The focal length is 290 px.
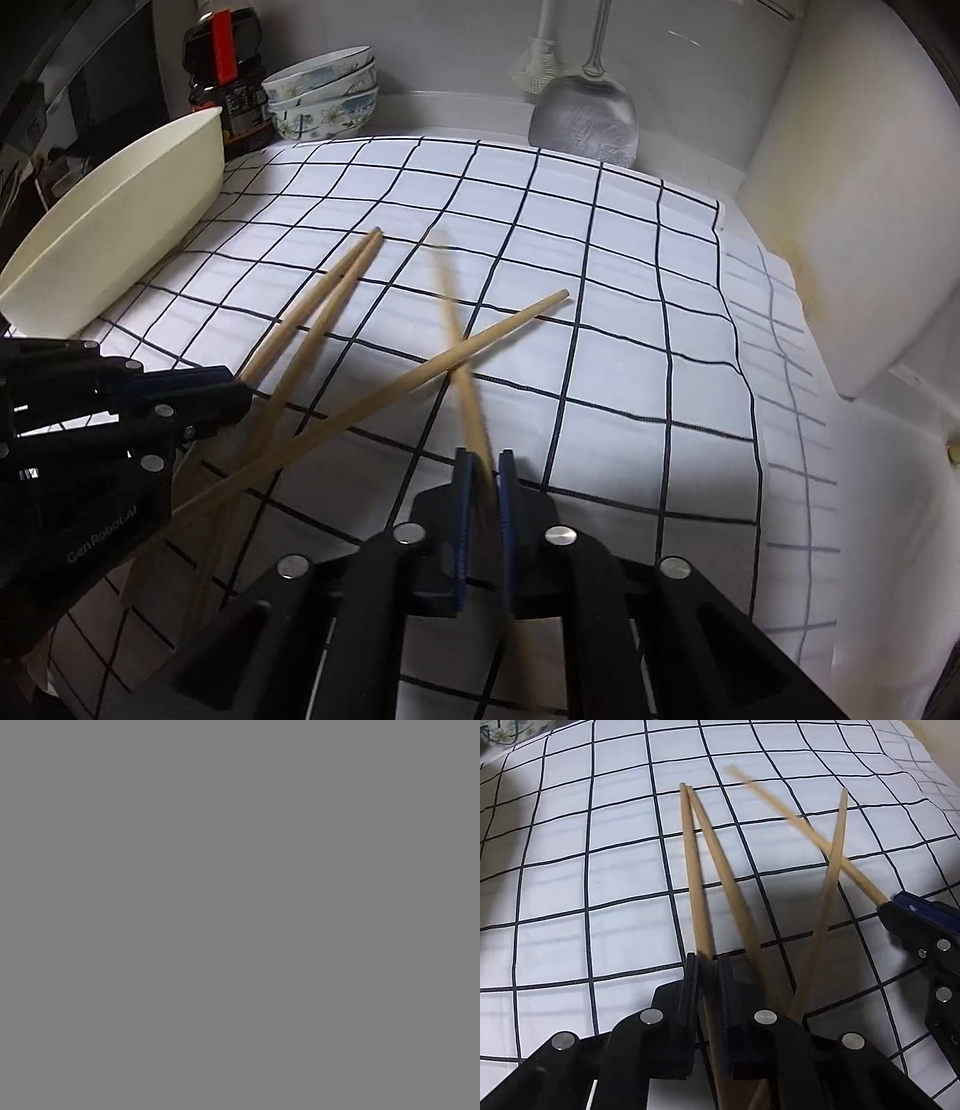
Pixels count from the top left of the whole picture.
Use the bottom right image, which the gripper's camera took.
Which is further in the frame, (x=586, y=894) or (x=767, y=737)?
(x=767, y=737)

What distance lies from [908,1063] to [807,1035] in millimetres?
95

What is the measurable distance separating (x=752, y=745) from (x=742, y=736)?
0.58 inches

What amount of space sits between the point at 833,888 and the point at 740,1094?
0.12 meters

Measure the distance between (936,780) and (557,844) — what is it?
365 millimetres

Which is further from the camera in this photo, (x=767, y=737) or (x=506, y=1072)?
(x=767, y=737)

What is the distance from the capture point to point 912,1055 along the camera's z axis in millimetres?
112

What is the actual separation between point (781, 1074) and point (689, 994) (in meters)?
0.04

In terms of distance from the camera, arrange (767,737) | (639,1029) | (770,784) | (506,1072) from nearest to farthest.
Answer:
(639,1029), (506,1072), (770,784), (767,737)

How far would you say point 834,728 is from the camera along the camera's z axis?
8.78 inches

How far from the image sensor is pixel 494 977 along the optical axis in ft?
0.39

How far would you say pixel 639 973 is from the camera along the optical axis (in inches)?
5.08

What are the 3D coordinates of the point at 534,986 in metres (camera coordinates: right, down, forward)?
(-0.095, 0.039, 0.121)

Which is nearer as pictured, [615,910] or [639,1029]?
[639,1029]

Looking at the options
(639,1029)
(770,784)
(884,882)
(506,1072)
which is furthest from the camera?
(770,784)

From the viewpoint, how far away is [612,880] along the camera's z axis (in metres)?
0.15

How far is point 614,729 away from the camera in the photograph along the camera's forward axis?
0.642 ft

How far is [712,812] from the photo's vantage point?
173 millimetres

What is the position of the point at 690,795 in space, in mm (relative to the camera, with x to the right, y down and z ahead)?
(-19, -79, 177)

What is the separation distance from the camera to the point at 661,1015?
0.263 feet

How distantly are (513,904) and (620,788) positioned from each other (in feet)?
0.36

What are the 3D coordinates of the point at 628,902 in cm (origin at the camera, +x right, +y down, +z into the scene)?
(-4.8, -0.6, 14.4)

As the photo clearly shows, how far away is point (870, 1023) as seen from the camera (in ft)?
0.40
